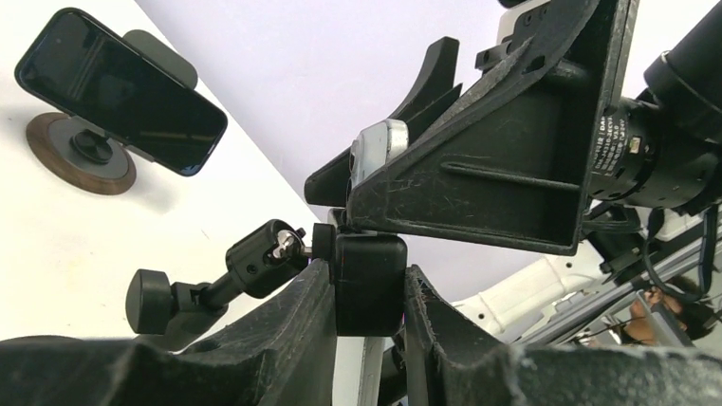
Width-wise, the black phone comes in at 69 mm.
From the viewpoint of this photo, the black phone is 321 mm away.
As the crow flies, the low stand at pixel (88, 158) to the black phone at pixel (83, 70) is 90 mm.
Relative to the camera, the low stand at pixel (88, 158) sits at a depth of 376 mm.
